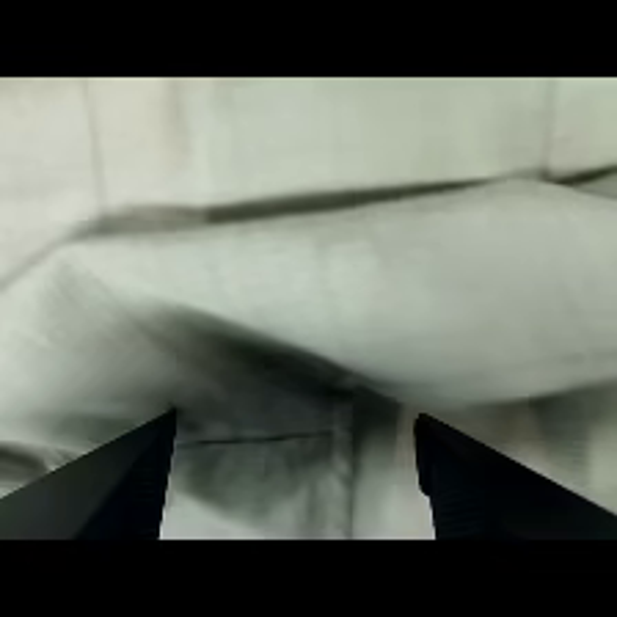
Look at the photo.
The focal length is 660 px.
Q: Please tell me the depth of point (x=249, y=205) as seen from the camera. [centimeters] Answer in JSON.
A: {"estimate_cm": 17.3}
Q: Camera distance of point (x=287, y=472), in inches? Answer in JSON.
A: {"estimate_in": 7.4}
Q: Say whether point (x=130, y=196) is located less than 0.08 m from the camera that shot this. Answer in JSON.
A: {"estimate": false}
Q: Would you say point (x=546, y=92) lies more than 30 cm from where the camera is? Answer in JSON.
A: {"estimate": false}
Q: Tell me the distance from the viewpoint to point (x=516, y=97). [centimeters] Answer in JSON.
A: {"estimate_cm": 16.9}
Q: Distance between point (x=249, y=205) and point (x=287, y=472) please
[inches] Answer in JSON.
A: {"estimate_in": 3.0}
